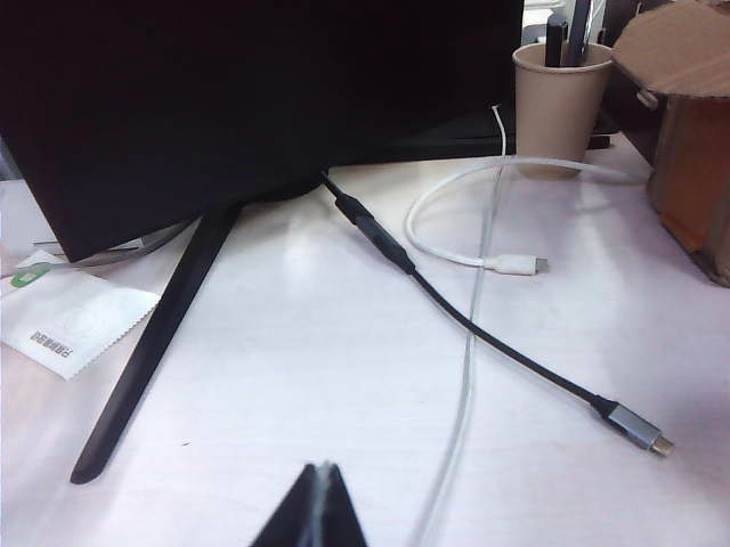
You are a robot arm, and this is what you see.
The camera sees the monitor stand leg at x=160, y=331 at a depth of 31 cm.
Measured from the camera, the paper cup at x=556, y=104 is 39 cm away.
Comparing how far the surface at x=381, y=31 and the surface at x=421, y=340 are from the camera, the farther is the surface at x=381, y=31.
